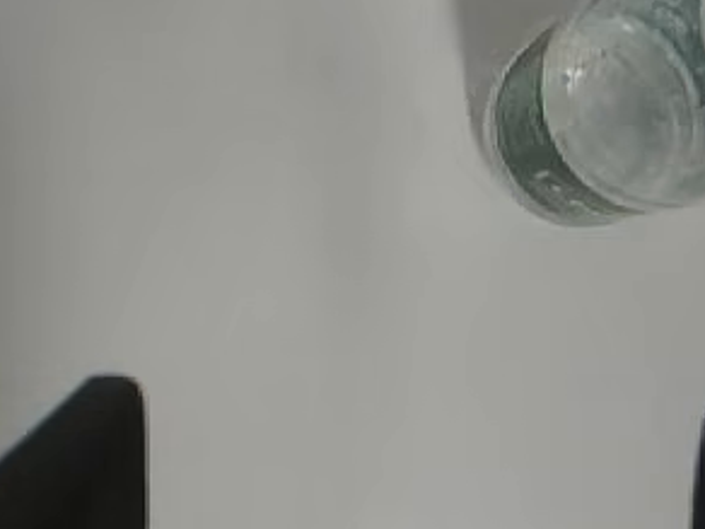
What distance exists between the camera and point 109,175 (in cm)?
36.2

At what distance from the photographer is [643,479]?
1.208ft

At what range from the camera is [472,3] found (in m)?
0.377

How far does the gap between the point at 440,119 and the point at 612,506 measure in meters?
0.128

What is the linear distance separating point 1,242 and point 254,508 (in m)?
0.107

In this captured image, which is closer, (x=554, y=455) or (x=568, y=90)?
(x=568, y=90)

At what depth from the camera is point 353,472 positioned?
14.22 inches

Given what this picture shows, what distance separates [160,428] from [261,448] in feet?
0.098

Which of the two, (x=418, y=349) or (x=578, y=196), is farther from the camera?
(x=418, y=349)

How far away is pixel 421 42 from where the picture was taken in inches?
14.73

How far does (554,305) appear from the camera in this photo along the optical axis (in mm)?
370

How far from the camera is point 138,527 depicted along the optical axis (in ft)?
0.391

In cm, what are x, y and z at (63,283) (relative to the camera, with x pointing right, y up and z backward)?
(-8.5, -0.5, -35.9)

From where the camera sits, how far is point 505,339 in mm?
368

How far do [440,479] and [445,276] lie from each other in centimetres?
6.0

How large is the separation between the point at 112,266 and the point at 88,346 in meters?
0.024

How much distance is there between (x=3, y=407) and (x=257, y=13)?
13.8 centimetres

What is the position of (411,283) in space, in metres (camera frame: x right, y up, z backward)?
(0.018, -0.006, -0.367)

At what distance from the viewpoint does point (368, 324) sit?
365 millimetres

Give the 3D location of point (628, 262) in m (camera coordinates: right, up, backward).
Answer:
(0.087, 0.001, -0.374)

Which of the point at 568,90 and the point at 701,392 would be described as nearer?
the point at 568,90
